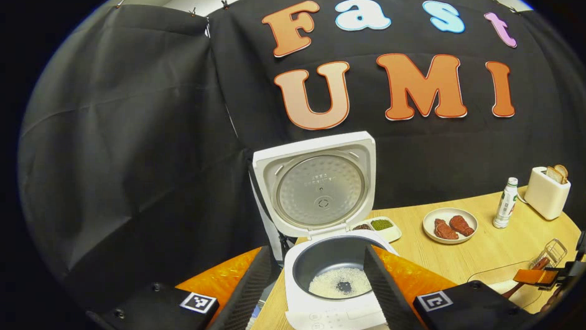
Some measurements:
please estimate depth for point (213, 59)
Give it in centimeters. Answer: Looks like 89.0 centimeters.
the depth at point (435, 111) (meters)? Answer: It's roughly 0.582 meters from the lens.
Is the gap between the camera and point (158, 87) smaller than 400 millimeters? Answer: No.
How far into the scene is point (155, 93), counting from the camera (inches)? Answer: Around 22.2 inches.
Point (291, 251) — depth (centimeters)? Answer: Somewhere near 43.5 centimeters.
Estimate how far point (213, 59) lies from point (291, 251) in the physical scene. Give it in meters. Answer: Around 1.094 meters, point to point.
